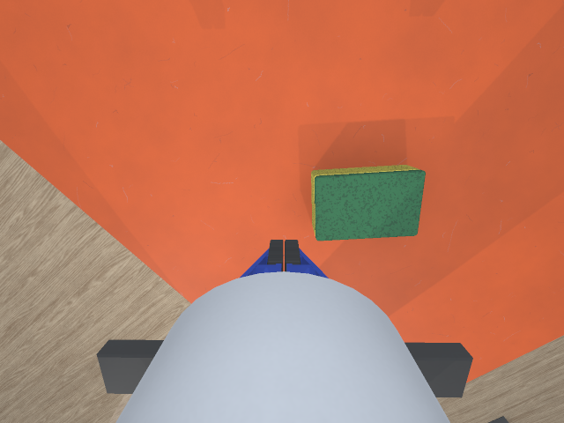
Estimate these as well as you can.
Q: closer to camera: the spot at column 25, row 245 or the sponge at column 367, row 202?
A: the sponge at column 367, row 202
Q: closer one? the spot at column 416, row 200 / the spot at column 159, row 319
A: the spot at column 416, row 200
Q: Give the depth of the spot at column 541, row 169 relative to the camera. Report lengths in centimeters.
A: 23.3 centimetres
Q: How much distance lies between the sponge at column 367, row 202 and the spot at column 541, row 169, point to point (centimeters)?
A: 17.4 centimetres
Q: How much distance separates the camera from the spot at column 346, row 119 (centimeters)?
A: 21.9 centimetres
